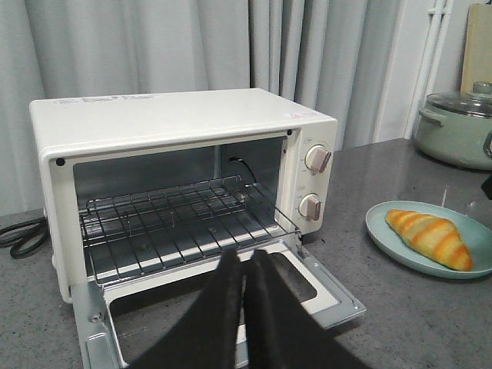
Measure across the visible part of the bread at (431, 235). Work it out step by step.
Physical size ≈ 6.5 cm
Edges: (422, 254), (440, 217)
Size in pixels = √((440 - 422)² + (254 - 217)²) = 41 px
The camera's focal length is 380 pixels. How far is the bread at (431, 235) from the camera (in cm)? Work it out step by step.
Distance from the camera = focal length · physical size / size in pixels = 380 · 6.5 / 41 = 60.2 cm
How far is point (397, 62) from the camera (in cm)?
98.0
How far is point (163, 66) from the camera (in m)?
0.663
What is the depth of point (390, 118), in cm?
105.6
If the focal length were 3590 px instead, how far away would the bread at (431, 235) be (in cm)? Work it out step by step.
Distance from the camera = focal length · physical size / size in pixels = 3590 · 6.5 / 41 = 569.1 cm
